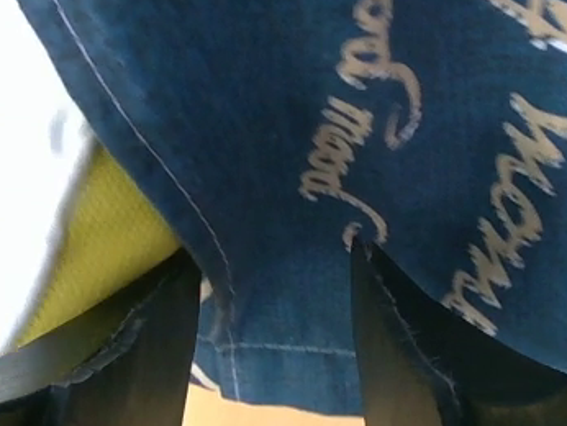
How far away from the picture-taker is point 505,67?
13.3 cm

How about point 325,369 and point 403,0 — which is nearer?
point 403,0

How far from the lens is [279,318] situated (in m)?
0.166

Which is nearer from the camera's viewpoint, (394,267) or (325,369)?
(394,267)

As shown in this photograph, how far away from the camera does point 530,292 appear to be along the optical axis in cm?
15.8

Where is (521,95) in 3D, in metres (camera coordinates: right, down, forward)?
(0.051, -0.025, 0.136)

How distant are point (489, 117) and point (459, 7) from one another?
0.026m

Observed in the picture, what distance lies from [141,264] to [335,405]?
76 mm

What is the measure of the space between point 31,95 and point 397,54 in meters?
0.072

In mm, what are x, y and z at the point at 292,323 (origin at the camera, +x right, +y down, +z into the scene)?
(2, 28, 167)

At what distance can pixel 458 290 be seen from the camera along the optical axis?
0.161 meters

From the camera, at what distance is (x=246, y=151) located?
13.7cm

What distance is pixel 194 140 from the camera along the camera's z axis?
129 millimetres

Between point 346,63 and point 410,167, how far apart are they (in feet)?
0.100

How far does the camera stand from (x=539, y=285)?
0.515 feet

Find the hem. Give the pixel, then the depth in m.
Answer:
[261, 353], 0.171 m

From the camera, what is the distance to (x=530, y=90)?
13.5cm
